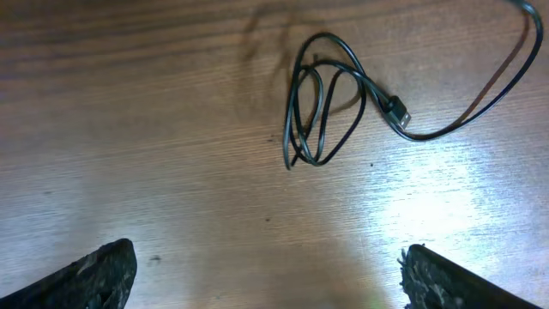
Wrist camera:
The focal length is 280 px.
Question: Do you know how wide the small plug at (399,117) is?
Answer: About 1.5 cm

